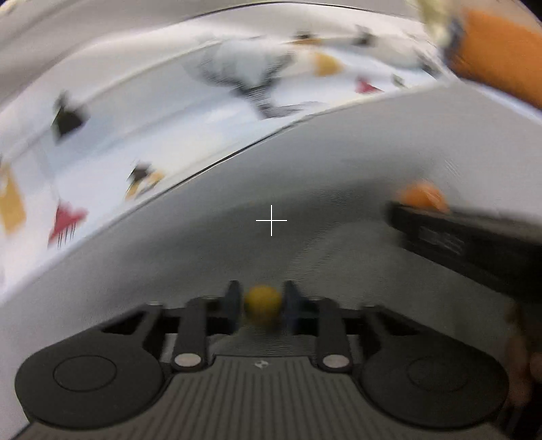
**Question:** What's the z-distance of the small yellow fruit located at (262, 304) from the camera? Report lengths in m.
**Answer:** 0.127 m

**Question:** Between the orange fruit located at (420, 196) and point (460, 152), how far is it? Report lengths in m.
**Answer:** 0.160 m

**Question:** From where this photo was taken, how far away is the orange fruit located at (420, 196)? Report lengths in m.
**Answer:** 0.146 m

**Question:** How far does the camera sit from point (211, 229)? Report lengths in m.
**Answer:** 0.209 m

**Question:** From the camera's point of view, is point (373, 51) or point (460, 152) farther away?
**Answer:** Point (373, 51)

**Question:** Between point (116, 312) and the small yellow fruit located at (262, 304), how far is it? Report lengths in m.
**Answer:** 0.120 m

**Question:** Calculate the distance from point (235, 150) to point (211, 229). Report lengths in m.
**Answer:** 0.146 m

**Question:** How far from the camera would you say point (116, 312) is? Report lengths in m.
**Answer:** 0.162 m

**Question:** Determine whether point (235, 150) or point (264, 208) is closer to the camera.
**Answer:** Point (264, 208)

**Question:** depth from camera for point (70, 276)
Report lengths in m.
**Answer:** 0.203 m

